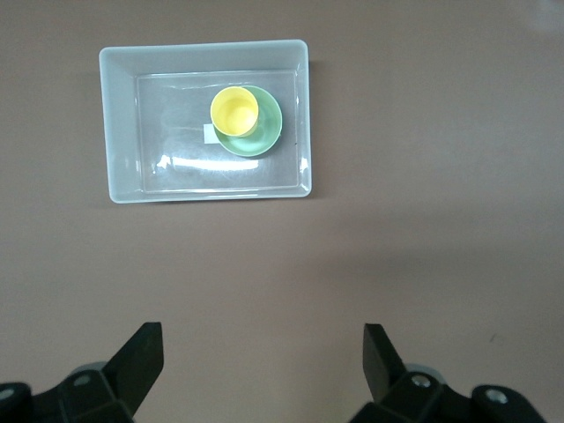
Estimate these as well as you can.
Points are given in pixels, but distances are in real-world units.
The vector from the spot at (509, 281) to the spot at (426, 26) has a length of 20 inches.
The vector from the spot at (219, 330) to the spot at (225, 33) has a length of 22 inches.
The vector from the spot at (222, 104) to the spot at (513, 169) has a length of 22 inches.
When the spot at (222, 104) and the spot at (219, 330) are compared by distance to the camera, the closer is the spot at (222, 104).
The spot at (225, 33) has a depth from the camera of 24 inches.
